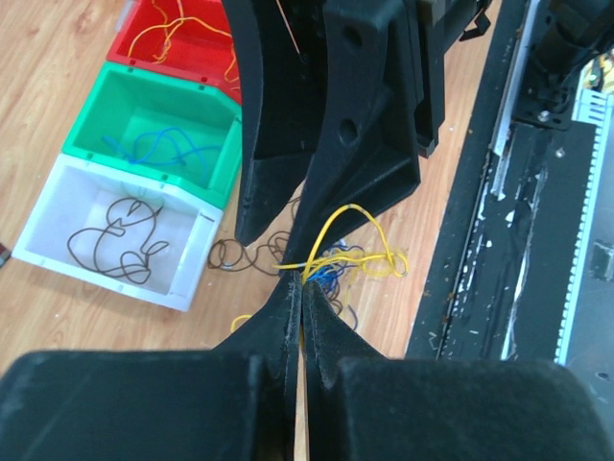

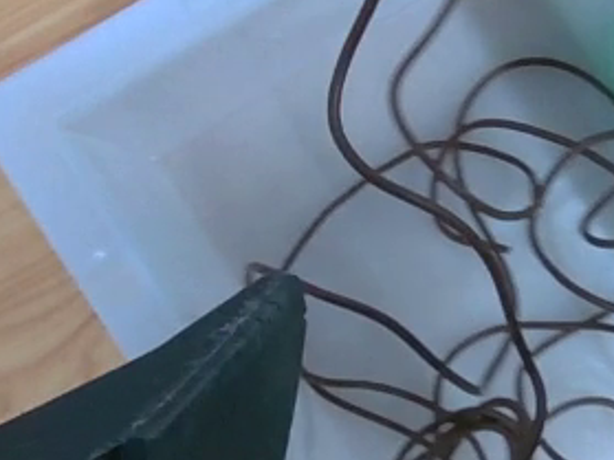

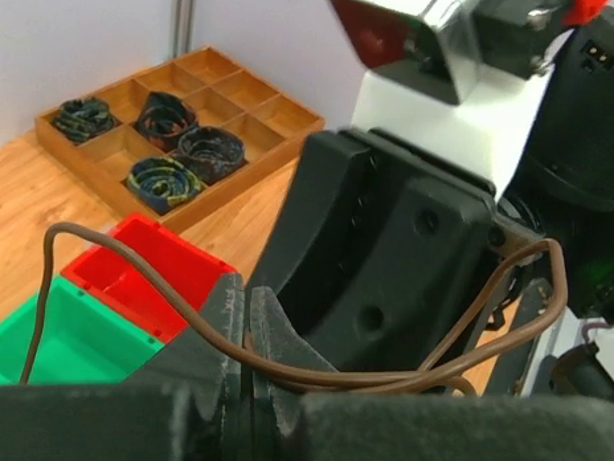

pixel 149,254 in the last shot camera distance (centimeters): 65.0
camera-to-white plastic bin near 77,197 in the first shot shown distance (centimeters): 47.7
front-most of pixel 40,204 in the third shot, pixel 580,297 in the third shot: pixel 580,297 in the third shot
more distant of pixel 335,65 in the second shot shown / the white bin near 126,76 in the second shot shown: pixel 335,65 in the second shot shown
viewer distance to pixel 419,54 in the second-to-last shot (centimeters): 22.3
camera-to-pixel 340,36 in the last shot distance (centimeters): 86.0
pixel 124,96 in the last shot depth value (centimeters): 85.1
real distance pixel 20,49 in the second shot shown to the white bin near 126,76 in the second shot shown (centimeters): 9.1
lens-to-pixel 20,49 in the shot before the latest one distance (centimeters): 23.3
